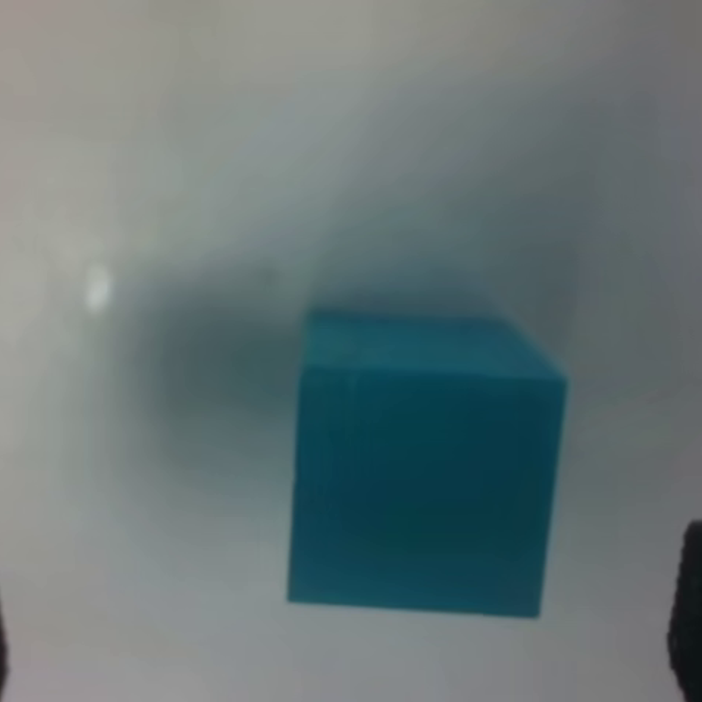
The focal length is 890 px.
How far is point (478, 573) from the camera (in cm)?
13.7
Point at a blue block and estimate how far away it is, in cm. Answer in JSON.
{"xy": [431, 417], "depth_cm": 13.3}
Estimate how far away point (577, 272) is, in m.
0.166
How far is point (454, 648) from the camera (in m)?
0.180
